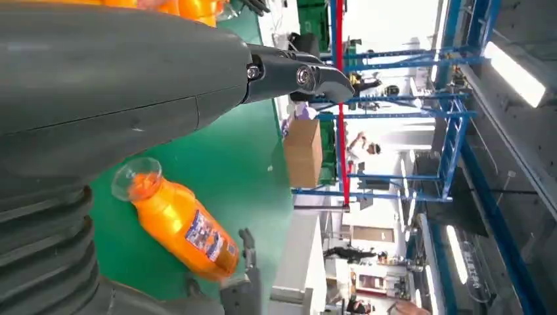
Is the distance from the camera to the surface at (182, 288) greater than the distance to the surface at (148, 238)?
yes

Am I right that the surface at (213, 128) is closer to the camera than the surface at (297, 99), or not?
yes

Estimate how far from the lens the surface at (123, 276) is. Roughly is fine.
approximately 381 mm

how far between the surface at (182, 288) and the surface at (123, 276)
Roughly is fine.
approximately 146 mm

